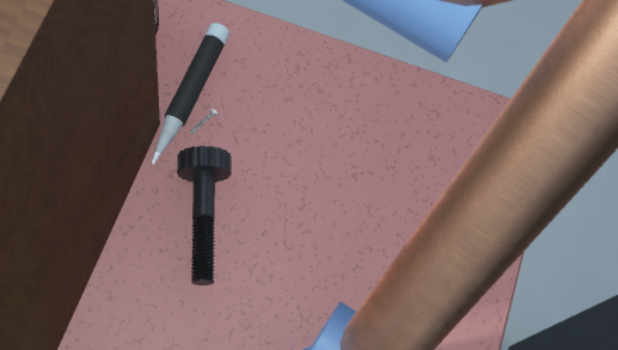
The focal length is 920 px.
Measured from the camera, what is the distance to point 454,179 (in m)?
0.37

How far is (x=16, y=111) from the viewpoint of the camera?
356mm

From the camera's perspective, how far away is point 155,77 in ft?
1.97

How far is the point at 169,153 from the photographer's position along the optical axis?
0.68 m

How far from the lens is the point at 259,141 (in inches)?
27.07

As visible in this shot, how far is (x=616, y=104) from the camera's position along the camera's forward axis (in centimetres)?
30.1

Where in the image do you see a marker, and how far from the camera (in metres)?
(191, 85), 0.678 metres

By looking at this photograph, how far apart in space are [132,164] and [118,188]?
0.02 meters

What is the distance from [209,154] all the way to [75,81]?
0.22 m

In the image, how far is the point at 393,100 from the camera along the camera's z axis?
2.341 feet

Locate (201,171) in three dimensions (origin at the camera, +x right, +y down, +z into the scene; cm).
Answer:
(-7.6, -0.3, 64.5)

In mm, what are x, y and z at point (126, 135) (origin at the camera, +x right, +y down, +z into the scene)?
(-116, -25, 577)

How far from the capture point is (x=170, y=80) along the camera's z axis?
695 mm

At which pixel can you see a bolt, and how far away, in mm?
[203, 203], 637 mm
